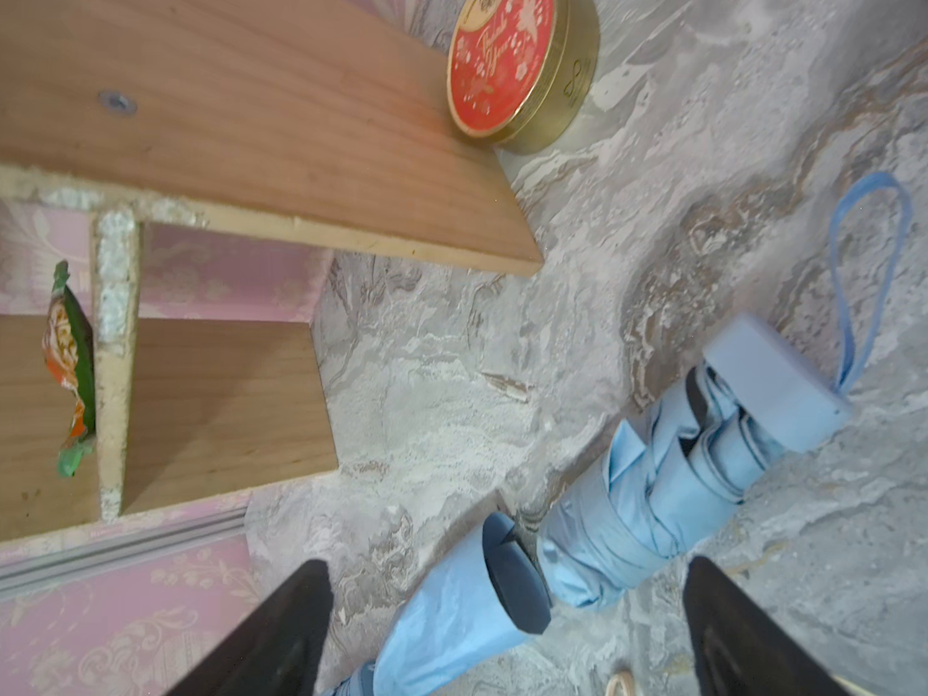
Q: Fingertips: closer than 51 cm to the red-lidded gold tin seen at (525, 34)? Write 1 for yes and 0 for no.
A: 1
